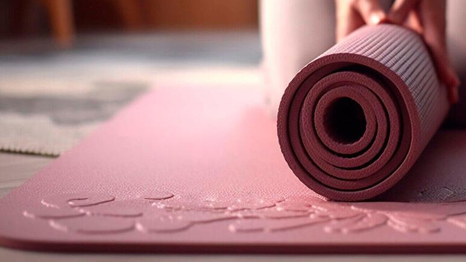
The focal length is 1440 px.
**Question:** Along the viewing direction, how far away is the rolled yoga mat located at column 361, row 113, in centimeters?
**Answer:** 164.4 cm.

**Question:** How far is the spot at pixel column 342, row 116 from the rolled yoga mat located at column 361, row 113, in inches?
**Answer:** 1.2 in.

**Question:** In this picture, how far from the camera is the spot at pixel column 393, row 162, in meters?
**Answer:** 1.566 m.

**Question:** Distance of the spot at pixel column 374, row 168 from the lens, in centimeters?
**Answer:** 155.7 cm.

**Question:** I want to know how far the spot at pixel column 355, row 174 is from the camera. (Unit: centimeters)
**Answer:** 155.7 cm.

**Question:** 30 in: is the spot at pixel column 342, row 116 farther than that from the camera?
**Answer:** Yes.

